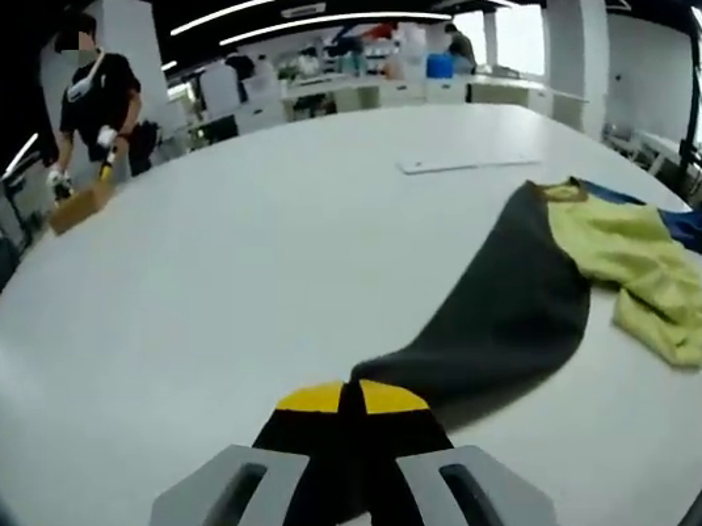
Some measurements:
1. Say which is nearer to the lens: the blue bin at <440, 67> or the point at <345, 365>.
The point at <345, 365>
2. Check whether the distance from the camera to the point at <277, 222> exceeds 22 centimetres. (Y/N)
Y
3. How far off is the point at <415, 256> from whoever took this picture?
26.7 centimetres
